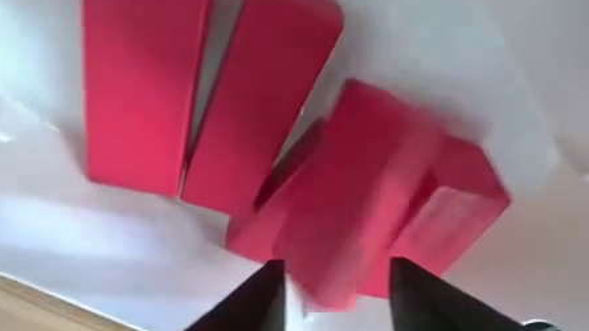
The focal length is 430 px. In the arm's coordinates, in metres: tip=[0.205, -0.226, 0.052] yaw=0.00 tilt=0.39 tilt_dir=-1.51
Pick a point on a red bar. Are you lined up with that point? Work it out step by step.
Red bar: at (367, 167)
Going straight down, the gripper lands at: (338, 237)
Error right in the picture ≈ 0.007 m
Error up in the picture ≈ 0.016 m
Picture right, in the arm's axes = (cos(yaw), sin(yaw)) = (cos(0.00), sin(0.00)) = (1.000, 0.000)
Picture up, in the arm's axes = (-sin(yaw), cos(yaw)) = (0.000, 1.000)
Move = error right × picture right + error up × picture up = 0.007 × (1.000, 0.000) + 0.016 × (0.000, 1.000) = (0.007, 0.016) m
Target = tip + move = (0.205, -0.226) + (0.007, 0.016) = (0.212, -0.210) m
Length of the move = √(0.007² + 0.016²) = 0.017 m
Lined up (within 0.02 m)? 0.017 < 0.02, so yes
